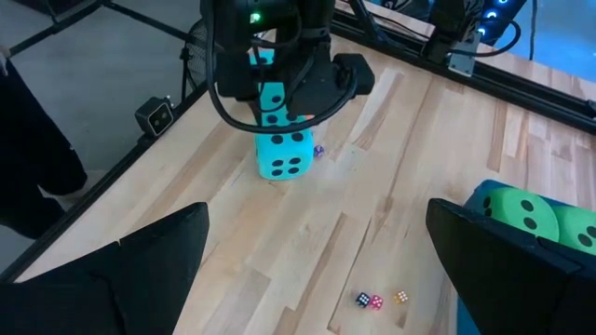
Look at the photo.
fingertips to the dice @ x=363, y=301 = Right 7.5 centimeters; down 24.0 centimeters; forward 20.2 centimeters
side shift to align with the green die @ x=514, y=206 = Right 27.8 centimeters
fingers to the green die @ x=514, y=206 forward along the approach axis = 25.8 centimeters
